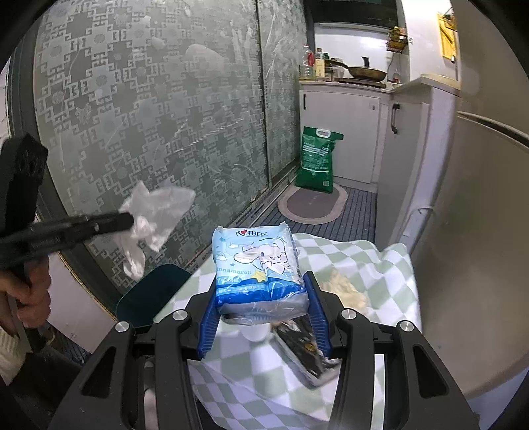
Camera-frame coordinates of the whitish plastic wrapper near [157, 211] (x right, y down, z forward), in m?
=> (-0.107, -0.012, 0.183)
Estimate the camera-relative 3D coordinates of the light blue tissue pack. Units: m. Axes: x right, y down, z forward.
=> (-0.002, 0.030, 0.103)
